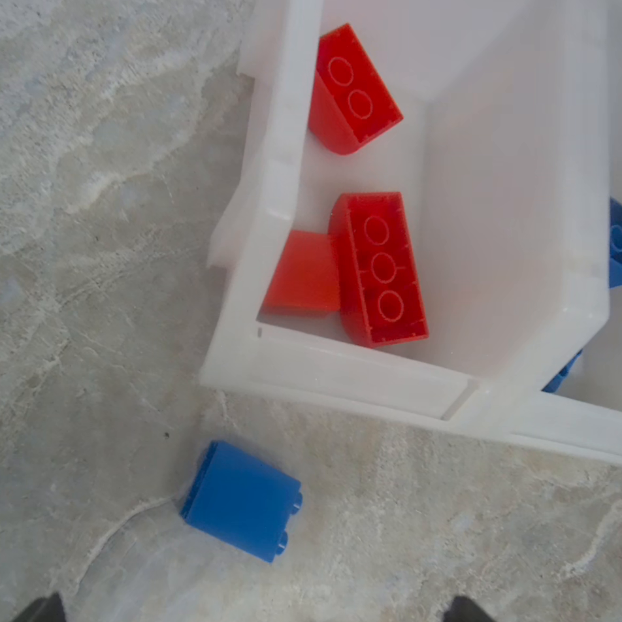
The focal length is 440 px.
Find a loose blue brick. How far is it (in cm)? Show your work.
Location: (240, 500)
Edges: (195, 477), (288, 522)
Size in pixels = √((288 - 195)² + (522 - 477)²) = 103 px
Real size ≈ 4.0 cm
Distance = focal length · real size / size in pixels = 440 · 4.0 / 103 = 17.1 cm
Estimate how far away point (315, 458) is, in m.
0.196
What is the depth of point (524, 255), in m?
0.165
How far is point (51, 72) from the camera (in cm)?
17.9
